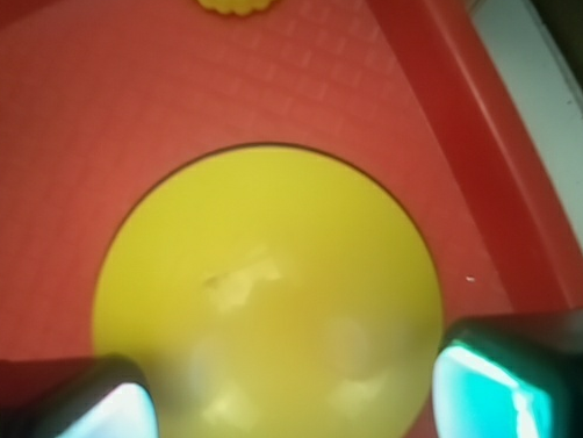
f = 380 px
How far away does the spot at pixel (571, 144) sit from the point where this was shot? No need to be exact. 12 cm
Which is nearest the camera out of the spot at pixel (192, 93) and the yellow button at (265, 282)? the yellow button at (265, 282)
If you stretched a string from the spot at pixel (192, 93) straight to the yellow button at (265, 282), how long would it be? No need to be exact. 7 cm
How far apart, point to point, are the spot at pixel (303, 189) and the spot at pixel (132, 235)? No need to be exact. 4 cm
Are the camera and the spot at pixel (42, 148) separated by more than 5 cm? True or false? true
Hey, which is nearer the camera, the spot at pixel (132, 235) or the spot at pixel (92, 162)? the spot at pixel (132, 235)
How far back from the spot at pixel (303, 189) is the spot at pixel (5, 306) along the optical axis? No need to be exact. 3 cm
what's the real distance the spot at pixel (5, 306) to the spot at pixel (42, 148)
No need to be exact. 5 cm
